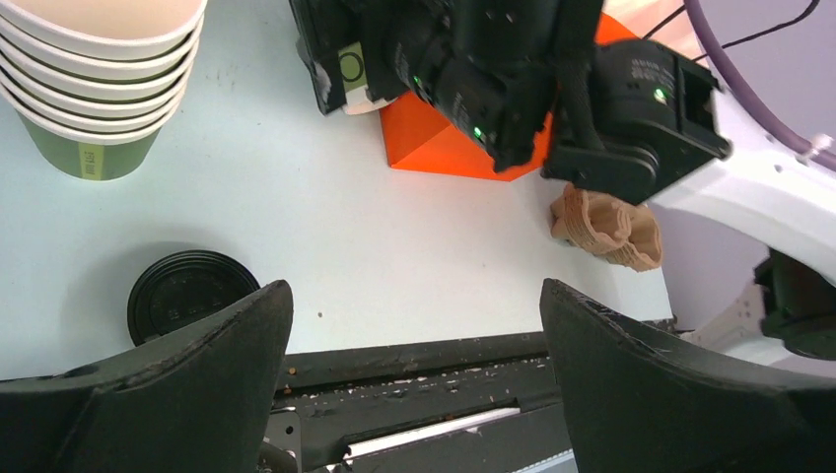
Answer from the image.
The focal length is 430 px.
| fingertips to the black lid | 244mm |
